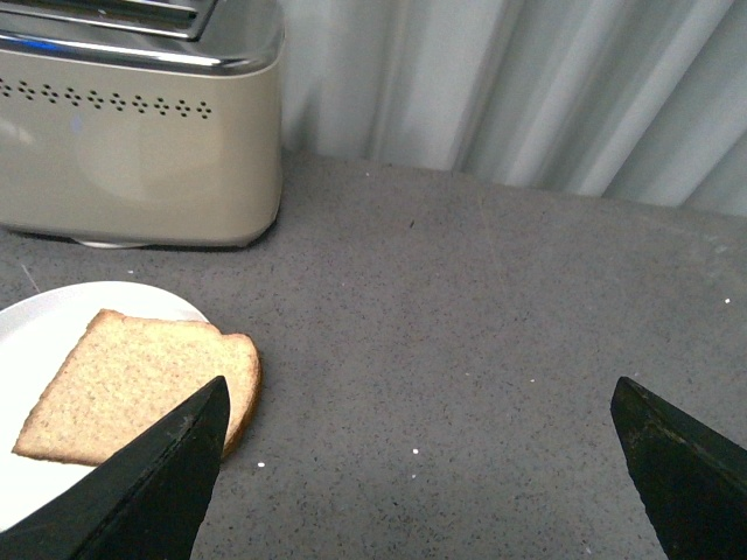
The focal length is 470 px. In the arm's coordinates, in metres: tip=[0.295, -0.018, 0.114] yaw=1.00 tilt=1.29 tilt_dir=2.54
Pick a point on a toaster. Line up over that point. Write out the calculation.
Toaster: at (141, 104)
Spot straight below the gripper: below the image
Offset right in the image ≈ -0.155 m
Offset up in the image ≈ 0.240 m
Image right, in the arm's axes = (cos(yaw), sin(yaw)) = (cos(1.00), sin(1.00)) = (0.540, 0.841)
Image up, in the arm's axes = (-sin(yaw), cos(yaw)) = (-0.841, 0.540)
Move = offset right * image right + offset up * image up = -0.155 * (0.540, 0.841) + 0.240 * (-0.841, 0.540) = (-0.286, -0.001) m
New position = tip + move = (0.295, -0.018) + (-0.286, -0.001) = (0.009, -0.019) m
Length of the move = sqrt((-0.286)^2 + (-0.001)^2) = 0.286 m
Lined up already (within 0.02 m)? 0.286 >= 0.02, so no
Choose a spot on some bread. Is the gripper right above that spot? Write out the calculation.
Bread: at (133, 366)
Spot straight below the gripper: below the image
Offset right in the image ≈ -0.149 m
Offset up in the image ≈ 0.122 m
Image right, in the arm's axes = (cos(yaw), sin(yaw)) = (cos(1.00), sin(1.00)) = (0.540, 0.841)
Image up, in the arm's axes = (-sin(yaw), cos(yaw)) = (-0.841, 0.540)
Move = offset right * image right + offset up * image up = -0.149 * (0.540, 0.841) + 0.122 * (-0.841, 0.540) = (-0.183, -0.059) m
New position = tip + move = (0.295, -0.018) + (-0.183, -0.059) = (0.112, -0.077) m
Length of the move = sqrt((-0.183)^2 + (-0.059)^2) = 0.192 m
Lined up (within 0.02 m)? 0.192 >= 0.02, so no
